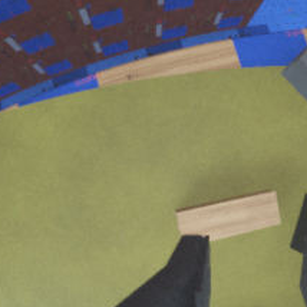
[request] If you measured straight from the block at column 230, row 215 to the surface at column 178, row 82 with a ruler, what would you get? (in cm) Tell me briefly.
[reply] Around 9.4 cm, point to point.
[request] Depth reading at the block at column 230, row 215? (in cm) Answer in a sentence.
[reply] It's roughly 17.6 cm from the lens.
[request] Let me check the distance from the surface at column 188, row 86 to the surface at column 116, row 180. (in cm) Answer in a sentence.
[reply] I'd say 7.7 cm.
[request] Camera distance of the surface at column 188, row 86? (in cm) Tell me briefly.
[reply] Depth: 20.0 cm.
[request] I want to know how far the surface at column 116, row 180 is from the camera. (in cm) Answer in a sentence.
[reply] Its depth is about 19.6 cm.
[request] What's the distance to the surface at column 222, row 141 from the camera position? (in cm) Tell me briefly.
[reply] 19.7 cm, roughly.
